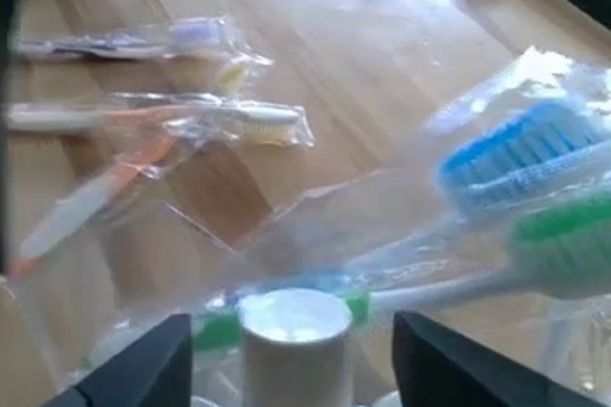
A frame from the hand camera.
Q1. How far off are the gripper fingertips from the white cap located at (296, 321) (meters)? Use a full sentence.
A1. The gap from the gripper tips to the white cap located at (296, 321) is around 0.014 m.

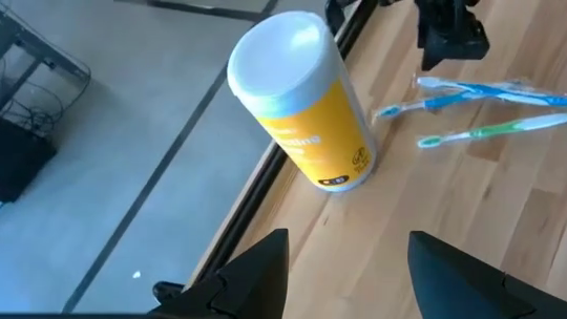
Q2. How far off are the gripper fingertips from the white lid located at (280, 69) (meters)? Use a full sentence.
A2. The gap from the gripper tips to the white lid located at (280, 69) is around 0.236 m.

